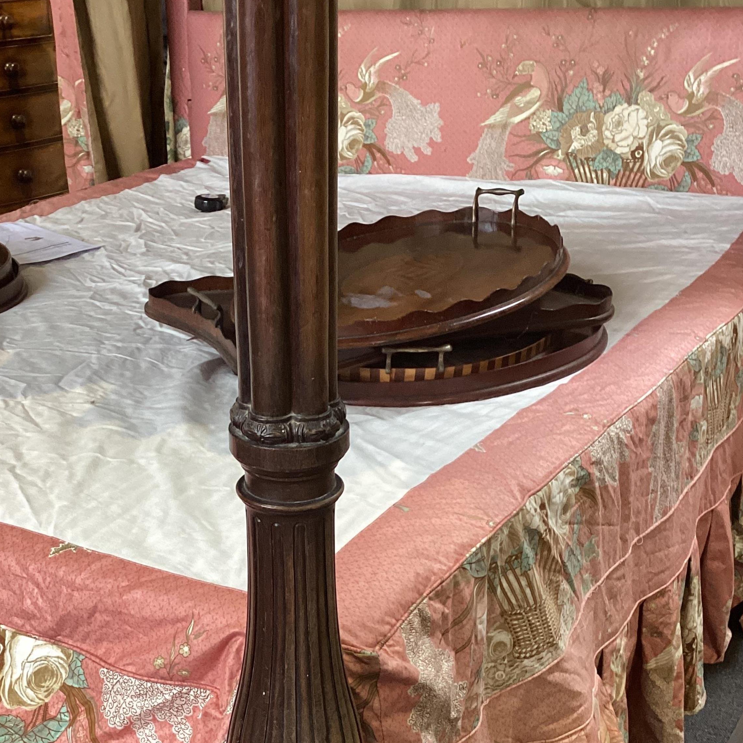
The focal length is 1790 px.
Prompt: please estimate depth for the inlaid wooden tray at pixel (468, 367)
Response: 2330 mm

